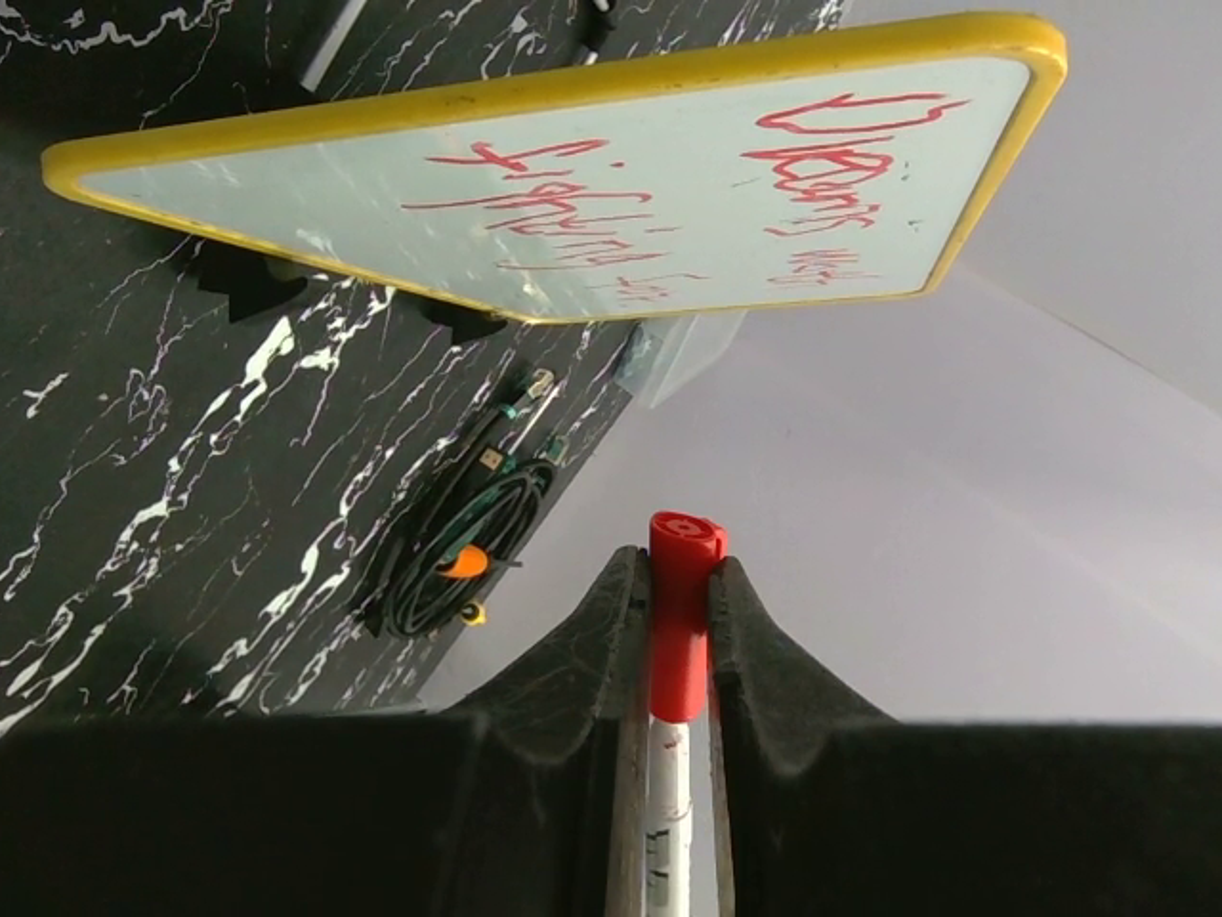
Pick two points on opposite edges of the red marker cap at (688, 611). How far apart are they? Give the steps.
Physical size ~ 3.3 cm
Edges: (688, 516), (688, 721)
Size in the image = 721 - 516 = 205 px
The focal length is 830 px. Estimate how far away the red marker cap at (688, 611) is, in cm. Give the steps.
Distance = focal length * physical size / size in the image = 830 * 3.3 / 205 = 13.4 cm
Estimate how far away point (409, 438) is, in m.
0.457
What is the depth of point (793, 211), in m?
0.235
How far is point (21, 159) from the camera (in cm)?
19.1
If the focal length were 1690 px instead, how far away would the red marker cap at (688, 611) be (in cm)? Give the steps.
Distance = focal length * physical size / size in the image = 1690 * 3.3 / 205 = 27.2 cm
